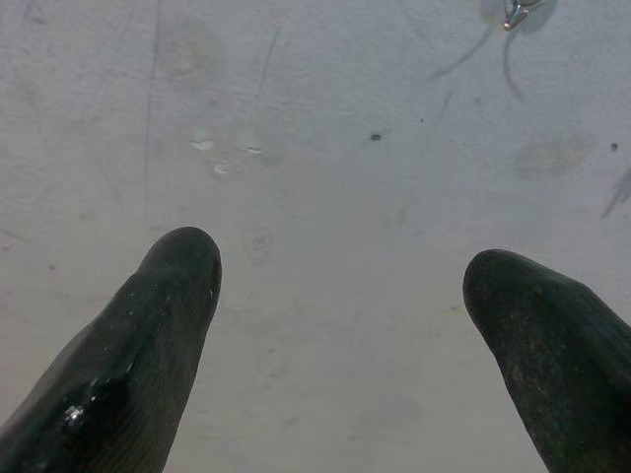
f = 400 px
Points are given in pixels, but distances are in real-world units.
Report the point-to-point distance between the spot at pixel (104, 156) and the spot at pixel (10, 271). Looks like 151 millimeters.
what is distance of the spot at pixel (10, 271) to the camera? It's roughly 366 millimeters from the lens.
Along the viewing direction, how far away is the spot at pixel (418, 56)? 317 millimeters.
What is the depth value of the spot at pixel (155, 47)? Around 292 millimeters.
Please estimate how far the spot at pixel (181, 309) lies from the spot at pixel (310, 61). The distance is about 278 millimeters.
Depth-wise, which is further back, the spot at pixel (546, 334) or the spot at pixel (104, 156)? The more distant is the spot at pixel (104, 156).
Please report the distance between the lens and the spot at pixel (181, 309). I'd say 75 millimeters.
